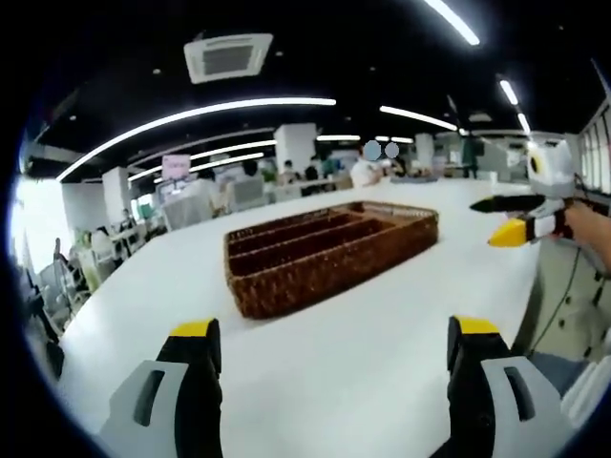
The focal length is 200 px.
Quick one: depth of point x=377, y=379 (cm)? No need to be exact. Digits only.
11
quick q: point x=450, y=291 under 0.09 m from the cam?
no
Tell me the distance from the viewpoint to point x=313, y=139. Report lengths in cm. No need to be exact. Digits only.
417
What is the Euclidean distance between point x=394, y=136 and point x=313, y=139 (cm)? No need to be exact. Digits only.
207
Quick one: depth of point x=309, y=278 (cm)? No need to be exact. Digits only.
22
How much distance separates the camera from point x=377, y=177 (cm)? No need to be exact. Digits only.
170
